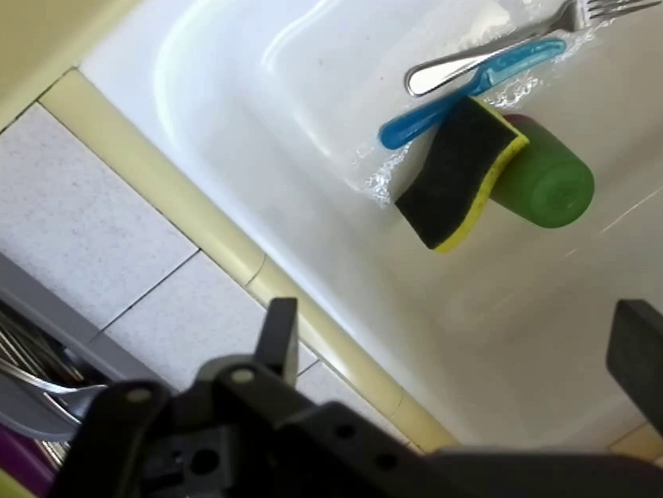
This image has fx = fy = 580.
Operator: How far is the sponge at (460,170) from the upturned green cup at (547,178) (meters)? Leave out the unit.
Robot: 0.070
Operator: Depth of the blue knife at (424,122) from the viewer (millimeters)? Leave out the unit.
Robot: 493
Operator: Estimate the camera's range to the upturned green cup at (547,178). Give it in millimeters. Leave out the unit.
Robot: 435
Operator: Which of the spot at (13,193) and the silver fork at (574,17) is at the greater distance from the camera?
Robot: silver fork at (574,17)
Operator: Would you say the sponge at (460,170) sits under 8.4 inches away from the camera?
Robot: No
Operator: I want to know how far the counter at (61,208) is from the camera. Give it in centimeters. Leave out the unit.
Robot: 30.2
